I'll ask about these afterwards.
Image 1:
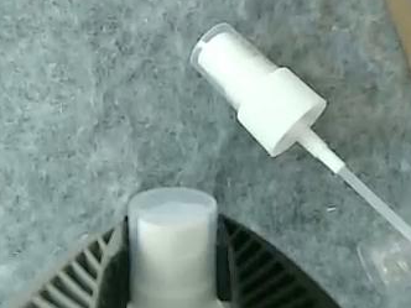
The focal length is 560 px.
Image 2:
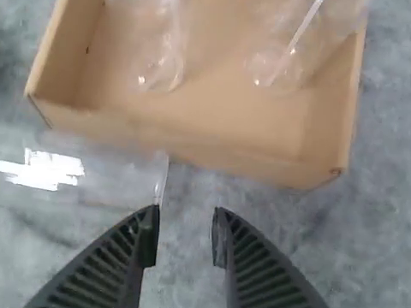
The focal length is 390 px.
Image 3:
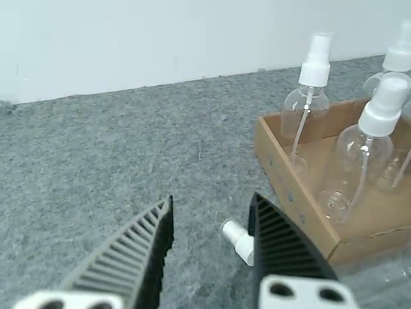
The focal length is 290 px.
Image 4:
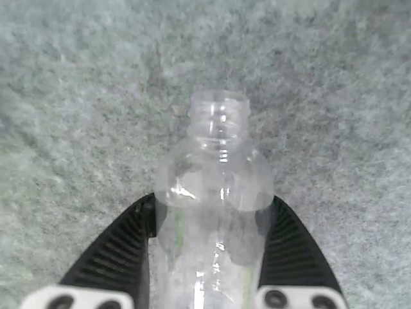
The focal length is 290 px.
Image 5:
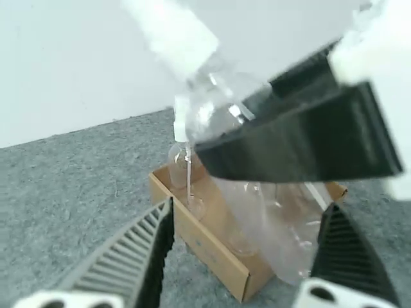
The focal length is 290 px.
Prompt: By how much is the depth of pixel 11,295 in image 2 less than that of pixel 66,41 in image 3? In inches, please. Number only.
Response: 9.8

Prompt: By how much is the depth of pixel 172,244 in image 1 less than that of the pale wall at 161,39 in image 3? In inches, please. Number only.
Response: 14.5

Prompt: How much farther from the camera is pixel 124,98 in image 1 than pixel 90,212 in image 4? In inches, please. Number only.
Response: 1.5

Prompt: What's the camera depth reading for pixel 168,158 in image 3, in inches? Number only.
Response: 15.5

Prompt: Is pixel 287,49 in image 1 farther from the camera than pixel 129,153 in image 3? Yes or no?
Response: no

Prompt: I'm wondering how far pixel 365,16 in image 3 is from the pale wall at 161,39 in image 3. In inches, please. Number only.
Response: 14.2

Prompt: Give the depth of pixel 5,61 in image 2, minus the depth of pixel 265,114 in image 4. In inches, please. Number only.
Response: 5.2

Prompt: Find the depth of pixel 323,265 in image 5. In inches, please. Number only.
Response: 3.2

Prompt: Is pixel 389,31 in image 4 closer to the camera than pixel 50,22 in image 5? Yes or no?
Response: yes

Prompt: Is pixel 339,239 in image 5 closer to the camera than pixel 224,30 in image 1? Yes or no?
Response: yes

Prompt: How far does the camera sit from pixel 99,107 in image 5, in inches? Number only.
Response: 22.0

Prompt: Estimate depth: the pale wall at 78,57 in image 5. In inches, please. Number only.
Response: 19.5

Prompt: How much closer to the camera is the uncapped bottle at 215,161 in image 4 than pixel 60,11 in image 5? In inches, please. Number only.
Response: 13.3

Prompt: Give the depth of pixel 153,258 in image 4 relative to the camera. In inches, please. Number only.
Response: 5.4

